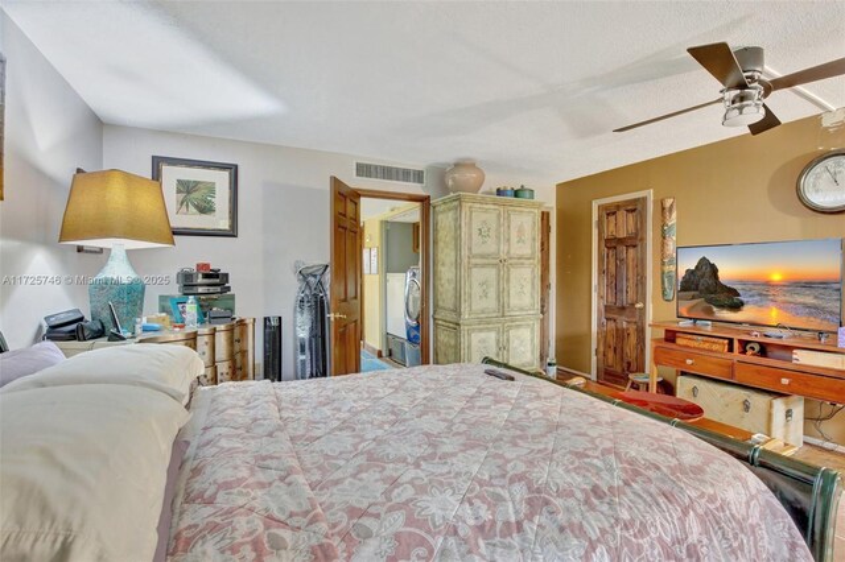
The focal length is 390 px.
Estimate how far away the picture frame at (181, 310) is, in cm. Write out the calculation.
Edges: (169, 312), (207, 312)
Actual size parallel to the image plane ≈ 27.5 cm
Apparent size = 207 - 169 = 38 px
Distance from the camera = focal length * actual size / apparent size = 390 * 27.5 / 38 = 282.2 cm
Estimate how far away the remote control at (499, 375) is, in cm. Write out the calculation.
Edges: (484, 370), (515, 380)
Actual size parallel to the image plane ≈ 16.6 cm
Apparent size = sqrt((515 - 484)^2 + (380 - 370)^2) = 33 px
Distance from the camera = focal length * actual size / apparent size = 390 * 16.6 / 33 = 196.2 cm
